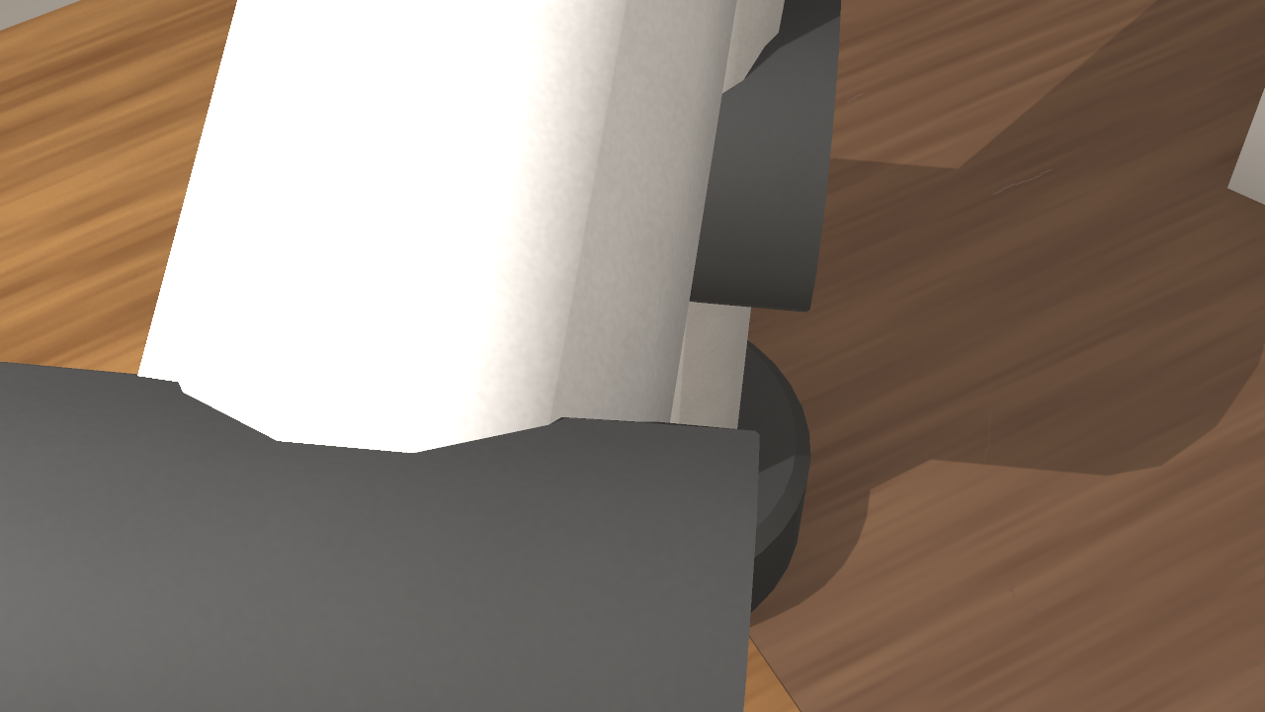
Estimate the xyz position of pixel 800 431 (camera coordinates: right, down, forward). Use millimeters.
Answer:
(42, 19, 511)

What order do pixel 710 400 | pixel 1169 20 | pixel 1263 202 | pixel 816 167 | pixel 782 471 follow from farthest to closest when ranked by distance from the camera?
pixel 1169 20 > pixel 1263 202 > pixel 782 471 > pixel 710 400 > pixel 816 167

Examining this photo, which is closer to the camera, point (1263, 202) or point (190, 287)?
point (190, 287)

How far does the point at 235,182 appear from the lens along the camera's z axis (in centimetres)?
19.3

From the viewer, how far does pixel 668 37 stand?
0.205 metres

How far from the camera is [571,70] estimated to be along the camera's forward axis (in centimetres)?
19.5

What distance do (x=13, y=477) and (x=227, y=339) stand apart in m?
0.024

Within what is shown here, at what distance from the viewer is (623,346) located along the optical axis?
0.193 m

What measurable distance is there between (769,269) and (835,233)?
0.200 meters

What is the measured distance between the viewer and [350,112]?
0.623 ft

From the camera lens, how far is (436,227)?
0.608 feet

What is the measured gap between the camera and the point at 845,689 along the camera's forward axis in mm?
504

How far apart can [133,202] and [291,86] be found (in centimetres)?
42.2

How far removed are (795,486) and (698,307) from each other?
3.31 inches

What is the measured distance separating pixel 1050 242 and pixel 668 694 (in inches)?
18.04

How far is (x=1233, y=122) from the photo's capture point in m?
0.632

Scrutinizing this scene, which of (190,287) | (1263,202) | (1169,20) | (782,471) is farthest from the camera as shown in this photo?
(1169,20)

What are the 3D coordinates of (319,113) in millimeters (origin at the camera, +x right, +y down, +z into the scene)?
(-30, -23, 192)

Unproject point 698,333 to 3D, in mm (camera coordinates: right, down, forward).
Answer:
(14, -5, 441)

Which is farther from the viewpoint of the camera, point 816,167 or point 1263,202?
point 1263,202

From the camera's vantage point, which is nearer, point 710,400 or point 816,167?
point 816,167

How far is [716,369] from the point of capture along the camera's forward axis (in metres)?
0.457

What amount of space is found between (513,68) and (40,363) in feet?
1.316
